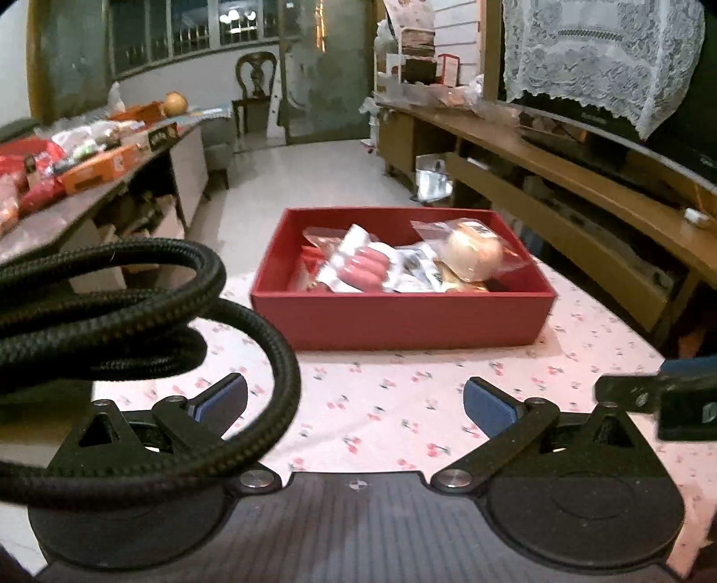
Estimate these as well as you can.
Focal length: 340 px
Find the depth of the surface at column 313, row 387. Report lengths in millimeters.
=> 287 millimeters
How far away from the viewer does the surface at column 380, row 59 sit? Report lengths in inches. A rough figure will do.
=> 63 inches
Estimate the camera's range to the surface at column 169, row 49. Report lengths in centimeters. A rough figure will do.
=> 245 centimeters
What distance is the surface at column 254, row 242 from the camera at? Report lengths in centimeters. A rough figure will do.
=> 110 centimeters
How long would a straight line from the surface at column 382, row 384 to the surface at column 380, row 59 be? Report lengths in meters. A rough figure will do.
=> 1.99 meters
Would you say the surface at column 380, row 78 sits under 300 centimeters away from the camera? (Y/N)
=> Y
